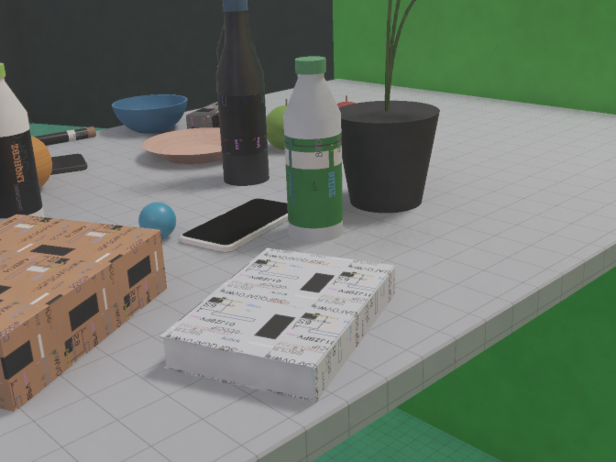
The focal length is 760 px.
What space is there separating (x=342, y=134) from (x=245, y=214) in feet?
0.458

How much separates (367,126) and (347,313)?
11.68 inches

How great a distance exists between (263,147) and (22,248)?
15.74 inches

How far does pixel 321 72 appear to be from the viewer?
742 mm

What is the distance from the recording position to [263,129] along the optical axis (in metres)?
0.965

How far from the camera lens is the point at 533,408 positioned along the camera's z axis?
154.9 cm

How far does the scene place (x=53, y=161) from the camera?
1089 millimetres

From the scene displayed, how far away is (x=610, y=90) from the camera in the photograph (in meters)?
1.257

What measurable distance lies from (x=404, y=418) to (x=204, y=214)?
1.089m

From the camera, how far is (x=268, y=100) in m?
1.489

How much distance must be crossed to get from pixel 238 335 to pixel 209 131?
0.684 m

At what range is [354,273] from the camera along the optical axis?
2.108ft

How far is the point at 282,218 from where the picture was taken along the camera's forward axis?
0.837 metres

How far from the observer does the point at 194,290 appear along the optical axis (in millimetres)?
687

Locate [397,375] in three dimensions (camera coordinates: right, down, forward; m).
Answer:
(0.064, 0.103, 0.547)

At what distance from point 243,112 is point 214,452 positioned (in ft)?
1.809

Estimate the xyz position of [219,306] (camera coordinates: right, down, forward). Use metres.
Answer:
(-0.069, 0.059, 0.593)

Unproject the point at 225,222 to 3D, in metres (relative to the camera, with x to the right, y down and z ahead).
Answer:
(-0.089, -0.009, 0.827)
